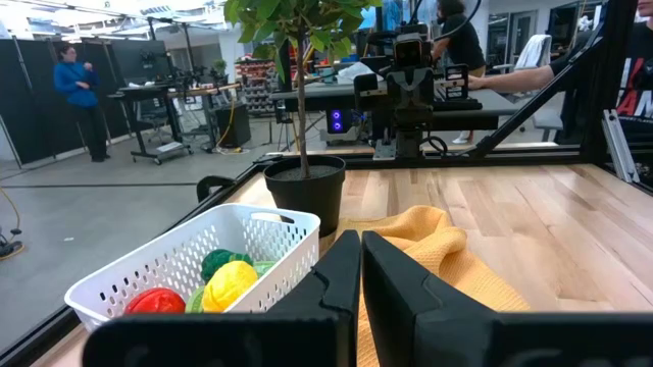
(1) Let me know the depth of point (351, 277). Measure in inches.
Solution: 2.8
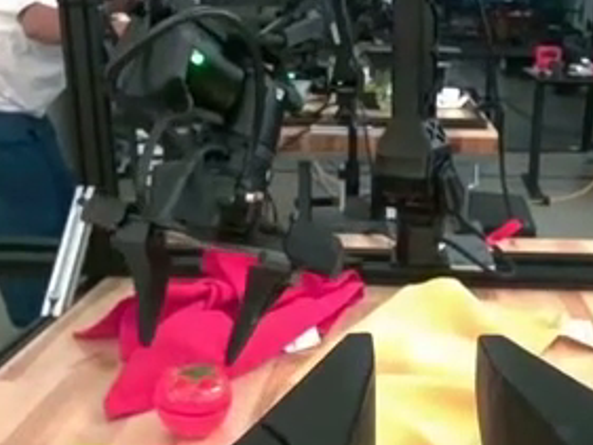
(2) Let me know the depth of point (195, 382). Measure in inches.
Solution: 19.4
